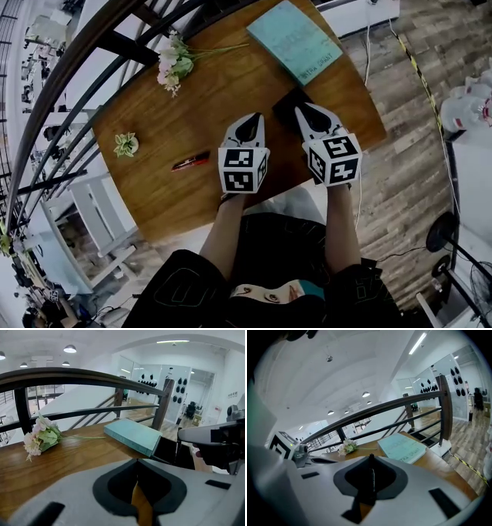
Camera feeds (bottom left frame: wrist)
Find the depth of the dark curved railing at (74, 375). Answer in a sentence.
The photo places the dark curved railing at (74, 375) at a depth of 1.0 feet.
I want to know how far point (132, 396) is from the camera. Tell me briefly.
The range from the camera to point (132, 396) is 12.2 feet.
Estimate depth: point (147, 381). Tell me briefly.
The camera sees point (147, 381) at a depth of 10.5 feet.
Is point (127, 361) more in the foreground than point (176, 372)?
No.
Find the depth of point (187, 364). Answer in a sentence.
The estimated depth of point (187, 364) from the camera is 5.6 feet.
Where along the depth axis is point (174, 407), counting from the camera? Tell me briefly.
Point (174, 407) sits 8.5 feet from the camera.
